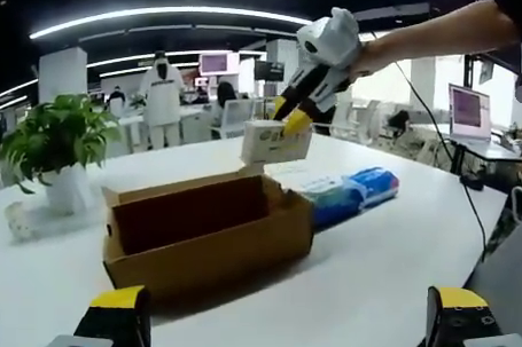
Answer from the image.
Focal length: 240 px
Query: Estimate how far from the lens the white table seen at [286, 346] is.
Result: 22.2 cm
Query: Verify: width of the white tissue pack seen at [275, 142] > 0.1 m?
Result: no
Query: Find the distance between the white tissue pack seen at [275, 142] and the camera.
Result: 35.7 cm
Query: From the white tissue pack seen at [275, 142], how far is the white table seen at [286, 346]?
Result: 27.5 cm
